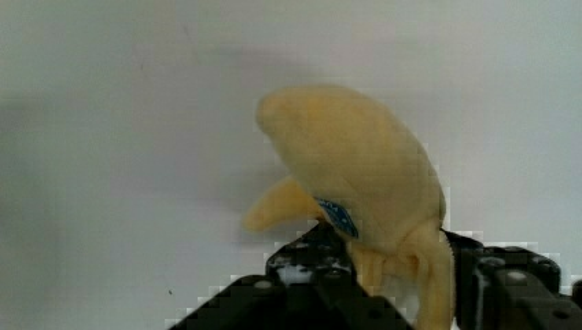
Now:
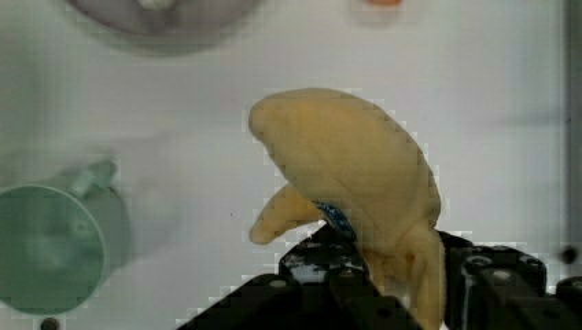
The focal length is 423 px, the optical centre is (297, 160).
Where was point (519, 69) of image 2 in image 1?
out of view
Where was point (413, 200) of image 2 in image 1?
moved
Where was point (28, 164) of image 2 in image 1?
out of view
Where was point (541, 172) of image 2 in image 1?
out of view
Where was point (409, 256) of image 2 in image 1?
moved
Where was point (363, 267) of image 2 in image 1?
on the gripper
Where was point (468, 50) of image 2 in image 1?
out of view
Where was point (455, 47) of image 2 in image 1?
out of view
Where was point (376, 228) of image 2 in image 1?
moved
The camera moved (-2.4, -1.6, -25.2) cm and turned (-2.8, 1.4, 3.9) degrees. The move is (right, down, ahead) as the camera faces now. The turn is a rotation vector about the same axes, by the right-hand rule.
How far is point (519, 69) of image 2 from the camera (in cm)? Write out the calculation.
In image 1: out of view, so can't triangulate
Depth ≈ 42.5 cm
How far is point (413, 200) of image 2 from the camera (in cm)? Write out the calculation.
In image 1: it moved, so can't triangulate
Depth ≈ 13.5 cm
